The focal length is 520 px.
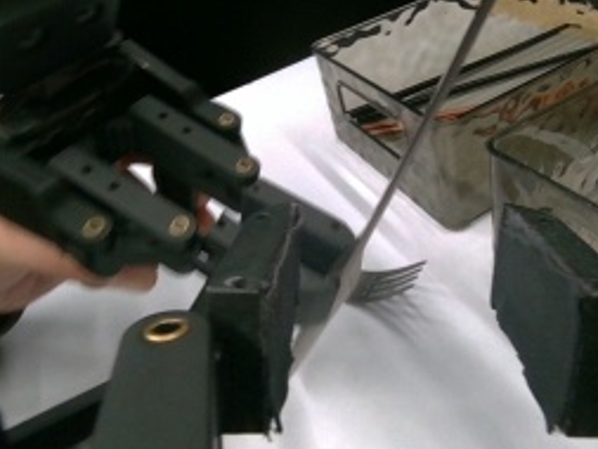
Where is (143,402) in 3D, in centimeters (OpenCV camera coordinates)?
(-1.7, 1.9, 5.8)

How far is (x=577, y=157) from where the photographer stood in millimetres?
264

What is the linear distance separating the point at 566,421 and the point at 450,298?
19.7cm

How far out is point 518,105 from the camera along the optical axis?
256 millimetres

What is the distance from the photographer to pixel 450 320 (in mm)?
253

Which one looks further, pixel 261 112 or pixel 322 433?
pixel 261 112

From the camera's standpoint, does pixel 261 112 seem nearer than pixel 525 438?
No

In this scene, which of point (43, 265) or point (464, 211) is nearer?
point (43, 265)

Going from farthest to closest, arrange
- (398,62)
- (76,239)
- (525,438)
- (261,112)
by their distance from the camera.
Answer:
(261,112) → (398,62) → (525,438) → (76,239)

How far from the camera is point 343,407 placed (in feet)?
0.775

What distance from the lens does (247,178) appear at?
0.171m

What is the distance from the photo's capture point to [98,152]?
0.179 meters

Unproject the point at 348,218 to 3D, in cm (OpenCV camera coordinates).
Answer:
(3.3, -0.4, 33.1)

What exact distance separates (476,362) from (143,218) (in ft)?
0.540

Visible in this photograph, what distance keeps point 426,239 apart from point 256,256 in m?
0.232

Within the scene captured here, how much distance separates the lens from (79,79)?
0.568 ft

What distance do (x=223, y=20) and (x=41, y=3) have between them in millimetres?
751

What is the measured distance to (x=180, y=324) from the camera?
7.2cm

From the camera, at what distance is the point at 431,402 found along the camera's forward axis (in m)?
0.225

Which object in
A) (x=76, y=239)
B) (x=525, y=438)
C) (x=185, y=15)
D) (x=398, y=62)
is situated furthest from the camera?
(x=185, y=15)

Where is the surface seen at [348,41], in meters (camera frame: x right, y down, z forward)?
(0.037, -0.134, 0.369)

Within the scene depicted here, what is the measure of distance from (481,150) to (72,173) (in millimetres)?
198

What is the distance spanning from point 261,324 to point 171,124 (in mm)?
121
